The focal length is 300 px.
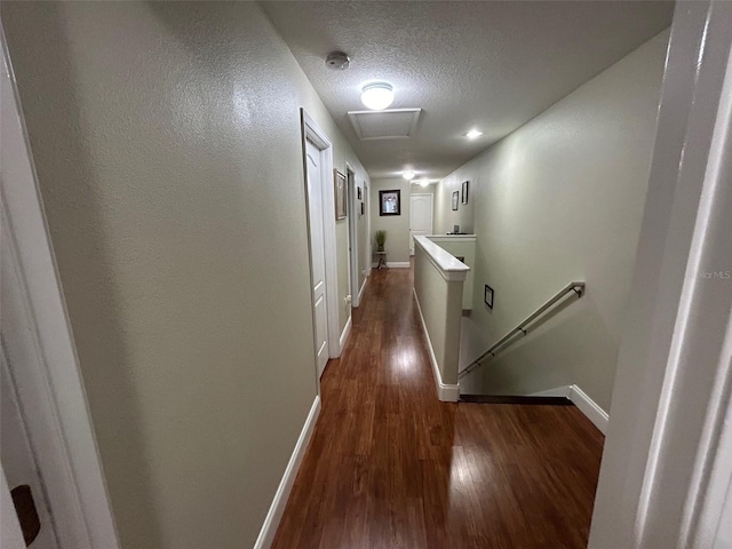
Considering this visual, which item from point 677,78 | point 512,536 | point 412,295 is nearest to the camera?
point 677,78

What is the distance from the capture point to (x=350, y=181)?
3854 millimetres

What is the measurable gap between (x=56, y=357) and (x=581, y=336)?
103 inches

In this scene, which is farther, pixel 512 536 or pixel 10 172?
pixel 512 536

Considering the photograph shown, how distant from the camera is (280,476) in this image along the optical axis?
140 centimetres

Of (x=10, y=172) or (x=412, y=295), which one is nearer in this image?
(x=10, y=172)

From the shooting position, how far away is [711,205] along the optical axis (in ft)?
1.11

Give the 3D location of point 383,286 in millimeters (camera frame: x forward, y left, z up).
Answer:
(5820, -349, -237)

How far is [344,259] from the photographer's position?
3395 mm

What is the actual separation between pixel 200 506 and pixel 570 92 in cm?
317

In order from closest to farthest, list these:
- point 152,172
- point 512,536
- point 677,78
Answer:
point 677,78, point 152,172, point 512,536

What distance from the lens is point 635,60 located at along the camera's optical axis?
1619mm

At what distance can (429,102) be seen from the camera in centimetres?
233

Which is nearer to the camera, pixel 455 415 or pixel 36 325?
pixel 36 325

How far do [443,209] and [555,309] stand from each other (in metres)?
6.00

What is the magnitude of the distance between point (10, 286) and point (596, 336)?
2.55 meters

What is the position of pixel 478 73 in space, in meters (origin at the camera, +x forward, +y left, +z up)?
(1.87, -0.71, 1.27)

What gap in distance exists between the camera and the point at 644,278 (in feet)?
1.47

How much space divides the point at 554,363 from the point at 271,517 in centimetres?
232

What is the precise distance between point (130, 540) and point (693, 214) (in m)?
1.10

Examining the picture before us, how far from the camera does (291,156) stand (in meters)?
1.58

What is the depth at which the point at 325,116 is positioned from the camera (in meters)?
2.41

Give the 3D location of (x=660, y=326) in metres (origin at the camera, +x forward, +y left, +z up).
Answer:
(0.41, -0.40, -0.07)
